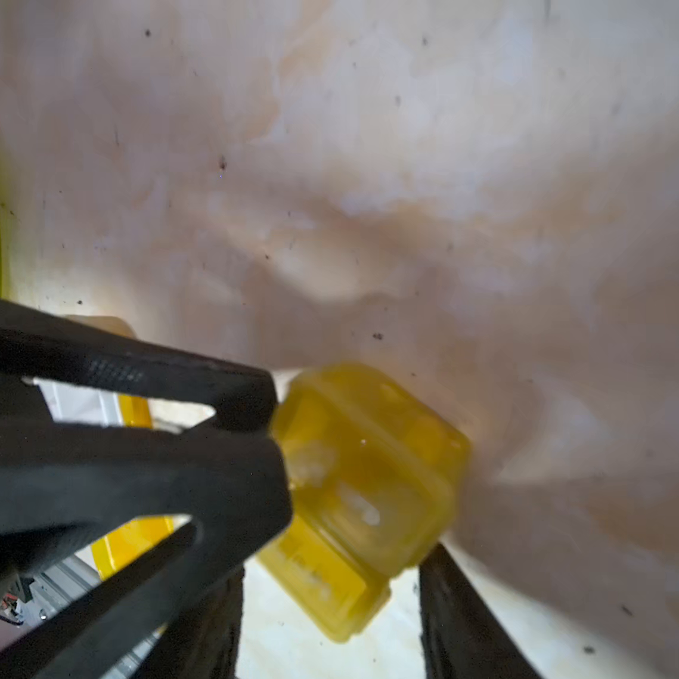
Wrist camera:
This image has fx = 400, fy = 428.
what's the side-to-side gap from the fingers to the small amber pillbox at 362,477
-> Right by 0.8 cm.
In the image, to point at the small amber pillbox at 362,477, up or down for the end effector?
a) up
b) down
-> a)
